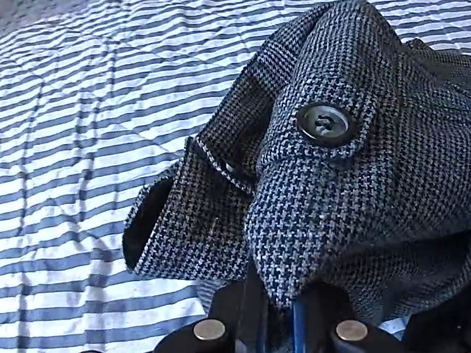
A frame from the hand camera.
If one sentence says the button seen at (325, 125) is not left of centre and another says the button seen at (325, 125) is not right of centre, which sentence is wrong, the second or the first?
Answer:
The second.
Someone sees this photo reflected in a mirror. Which half, right or left, should they look at to find the part of the black garment seen at (364, 162)?
Answer:
Left.
If a spotlight crossed the photo starting at the left edge, would it light the black garment seen at (364, 162) after or before lighting the centre?
Answer:
After.
To move the button seen at (325, 125) toward the middle of the image, do I slide it left or right?
Answer:
Left.
